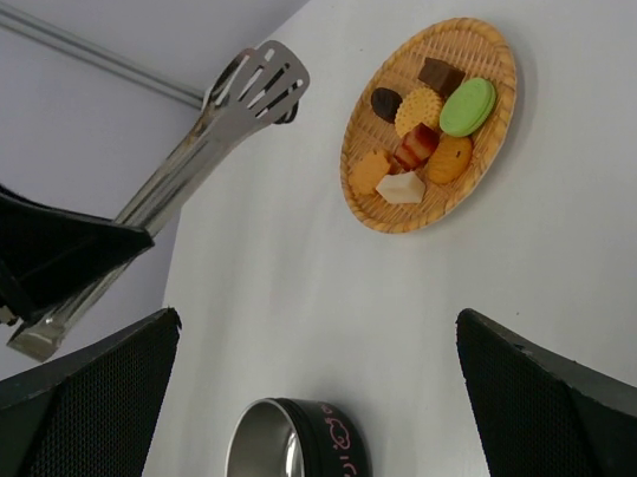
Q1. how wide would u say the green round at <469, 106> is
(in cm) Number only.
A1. 4.4

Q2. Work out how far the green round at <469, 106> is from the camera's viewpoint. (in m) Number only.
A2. 0.328

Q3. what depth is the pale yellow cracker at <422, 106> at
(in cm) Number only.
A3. 37.7

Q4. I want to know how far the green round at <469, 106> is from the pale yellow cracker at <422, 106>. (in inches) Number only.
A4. 2.2

